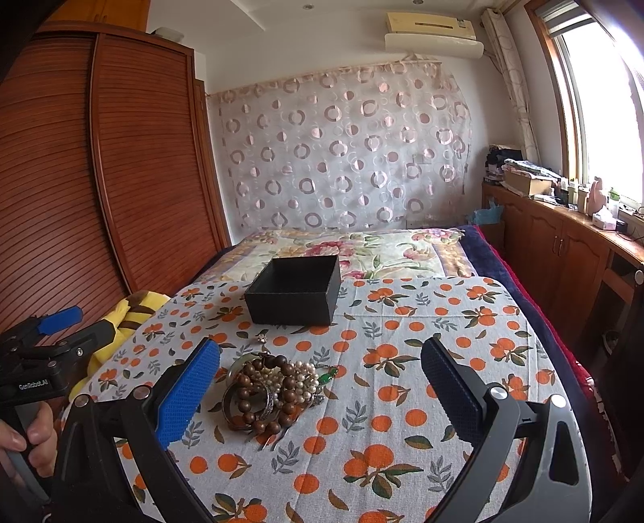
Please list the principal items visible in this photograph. The photograph shows a bed, a patterned cloth, an open box, a pile of beaded jewellery, a wardrobe, a wall-mounted air conditioner, a cabinet, a window and parts of grippers.
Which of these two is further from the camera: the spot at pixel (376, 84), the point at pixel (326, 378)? the spot at pixel (376, 84)
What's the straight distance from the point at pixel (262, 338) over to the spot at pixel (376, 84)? around 218.5 centimetres
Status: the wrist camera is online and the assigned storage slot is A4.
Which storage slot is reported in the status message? Slot A4.
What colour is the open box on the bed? The open box is black.
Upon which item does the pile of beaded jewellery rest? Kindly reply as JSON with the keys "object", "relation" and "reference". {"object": "pile of beaded jewellery", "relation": "on", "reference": "patterned cloth"}
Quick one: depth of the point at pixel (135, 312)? around 56.7 centimetres
